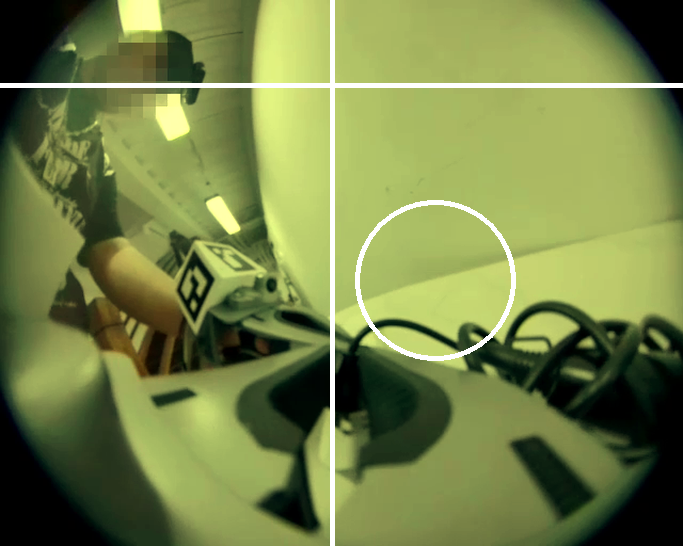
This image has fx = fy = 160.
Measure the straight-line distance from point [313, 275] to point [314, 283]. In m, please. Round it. Around 0.2 metres.
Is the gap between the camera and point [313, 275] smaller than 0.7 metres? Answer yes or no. no
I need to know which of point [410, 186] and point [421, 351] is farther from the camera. Point [410, 186] is further away.
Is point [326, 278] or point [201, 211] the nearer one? Closer: point [326, 278]
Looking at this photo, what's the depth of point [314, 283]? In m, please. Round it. Looks like 1.6 metres.
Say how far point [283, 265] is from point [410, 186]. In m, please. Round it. I'd say 3.4 metres.
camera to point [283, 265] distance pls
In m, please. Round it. The depth is 3.4 metres.
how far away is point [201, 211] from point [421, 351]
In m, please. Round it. That's roughly 3.2 metres.
